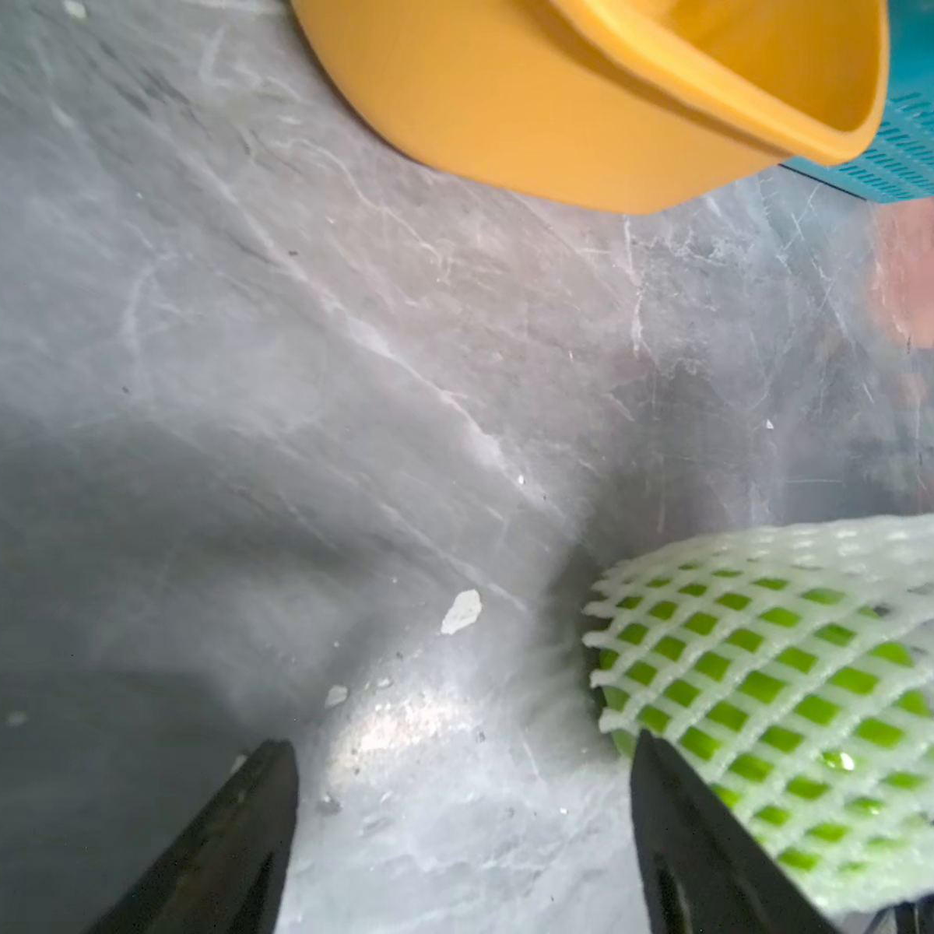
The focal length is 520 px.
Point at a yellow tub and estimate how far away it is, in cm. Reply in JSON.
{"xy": [616, 105], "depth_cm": 10.7}
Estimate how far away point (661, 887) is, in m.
0.08
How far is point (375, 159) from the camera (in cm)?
12.6
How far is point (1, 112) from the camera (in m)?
0.09
